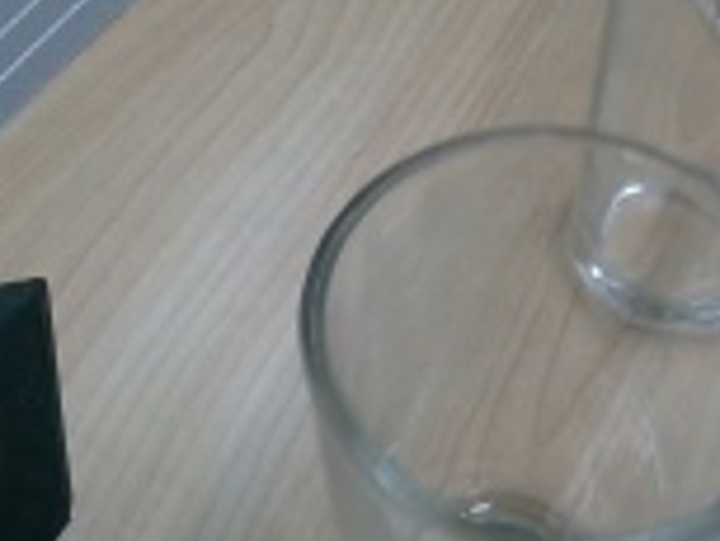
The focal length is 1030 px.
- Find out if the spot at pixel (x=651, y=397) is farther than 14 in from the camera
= no
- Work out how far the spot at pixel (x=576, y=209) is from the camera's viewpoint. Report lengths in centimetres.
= 15.5
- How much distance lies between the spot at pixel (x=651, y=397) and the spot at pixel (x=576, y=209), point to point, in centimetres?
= 3.9
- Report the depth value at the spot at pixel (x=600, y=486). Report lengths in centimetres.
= 19.8
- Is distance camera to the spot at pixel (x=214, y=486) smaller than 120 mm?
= no
